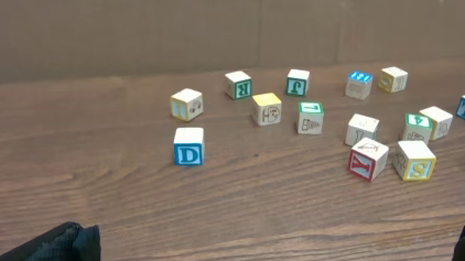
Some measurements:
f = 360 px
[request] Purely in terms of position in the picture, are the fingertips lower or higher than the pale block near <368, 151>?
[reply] lower
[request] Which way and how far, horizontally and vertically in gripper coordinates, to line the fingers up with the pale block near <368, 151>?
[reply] 0.109 m right and 0.123 m down
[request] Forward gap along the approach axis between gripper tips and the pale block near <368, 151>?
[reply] 0.248 m
